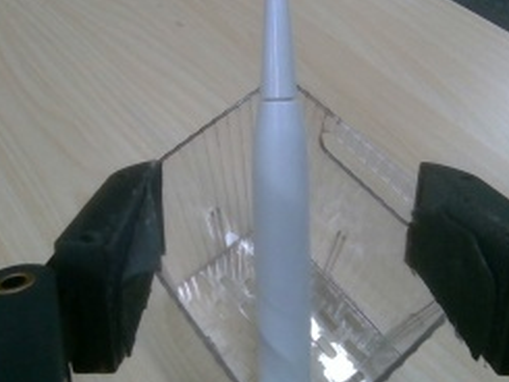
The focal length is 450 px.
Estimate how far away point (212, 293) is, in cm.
25.6
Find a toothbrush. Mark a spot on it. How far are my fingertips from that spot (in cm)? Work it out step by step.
Where the fingertips would meet: pixel (282, 188), depth ~ 11.2 cm
Toothbrush: pixel (281, 252), depth ~ 17.5 cm
Forward = object depth - fingertip depth = 17.5 - 11.2 = 6.3 cm
Right of the fingertips ~ 0.5 cm
Down from the fingertips ~ 2.8 cm
Distance = sqrt(forward**2 + right**2 + down**2) = sqrt(6.3**2 + 0.5**2 + 2.8**2) = 6.9 cm
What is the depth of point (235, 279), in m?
0.26
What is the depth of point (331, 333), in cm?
24.4
